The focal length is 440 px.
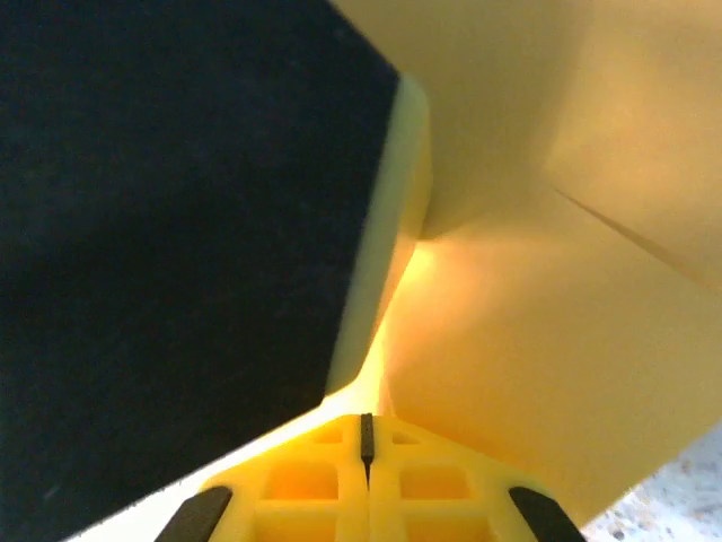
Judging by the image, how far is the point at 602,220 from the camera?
0.070 metres

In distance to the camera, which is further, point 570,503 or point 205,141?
point 570,503

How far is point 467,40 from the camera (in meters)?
0.071

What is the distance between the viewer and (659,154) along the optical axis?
0.065m

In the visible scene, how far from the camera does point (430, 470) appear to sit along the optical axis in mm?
70

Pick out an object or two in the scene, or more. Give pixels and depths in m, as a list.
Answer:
- raised paper (565,339): 0.077 m

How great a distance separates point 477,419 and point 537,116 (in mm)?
55

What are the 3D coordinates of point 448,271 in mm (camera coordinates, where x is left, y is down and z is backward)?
(-16, -1, -82)

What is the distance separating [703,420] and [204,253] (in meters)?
0.081

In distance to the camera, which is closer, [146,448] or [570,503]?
[146,448]

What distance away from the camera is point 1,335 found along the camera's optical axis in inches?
1.19

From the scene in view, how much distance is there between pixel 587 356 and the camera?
7.6 centimetres

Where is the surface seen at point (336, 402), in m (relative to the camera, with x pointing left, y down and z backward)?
(0.006, 0.029, -0.100)

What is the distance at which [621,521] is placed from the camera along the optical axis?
0.273 ft

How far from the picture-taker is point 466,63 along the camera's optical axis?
0.072 metres

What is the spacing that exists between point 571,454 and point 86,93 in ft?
0.287
